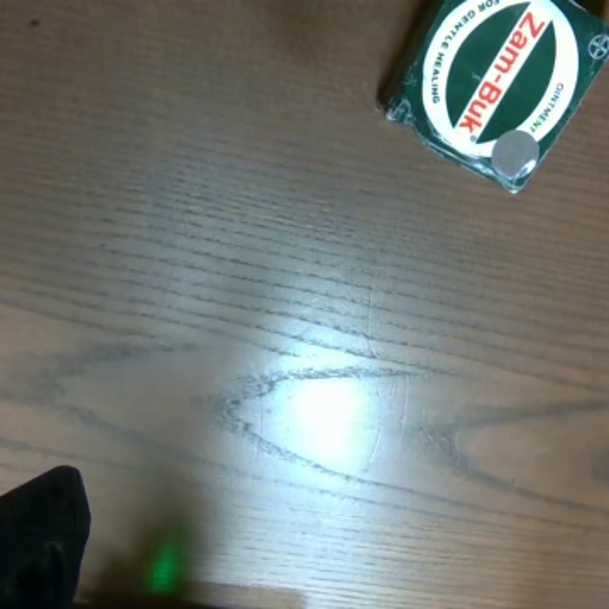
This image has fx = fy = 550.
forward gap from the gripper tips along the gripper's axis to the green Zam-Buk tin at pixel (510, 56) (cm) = 13
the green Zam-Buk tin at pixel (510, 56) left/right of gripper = right
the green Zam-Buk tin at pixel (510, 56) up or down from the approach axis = up
